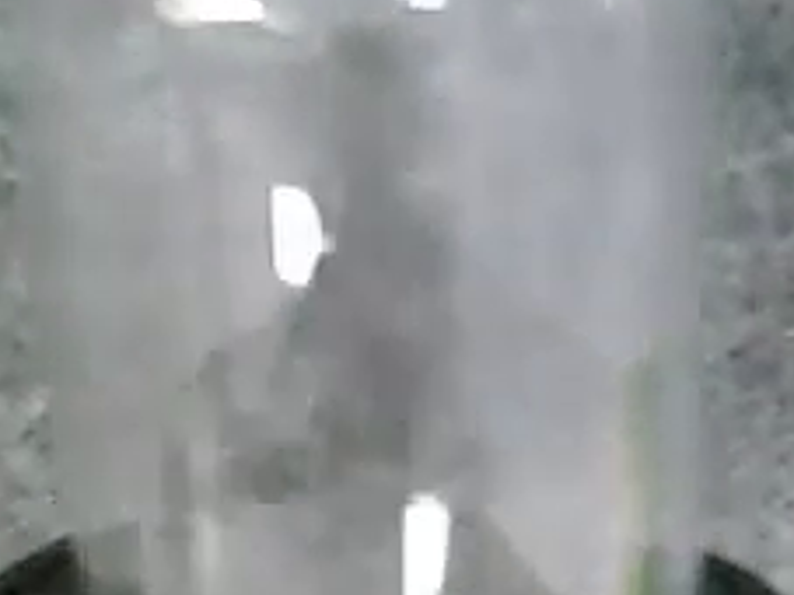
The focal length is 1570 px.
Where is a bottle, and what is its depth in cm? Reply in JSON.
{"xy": [369, 19], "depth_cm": 11.5}
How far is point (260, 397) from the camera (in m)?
0.12
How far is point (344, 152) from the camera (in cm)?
11.7
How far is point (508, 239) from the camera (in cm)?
12.1
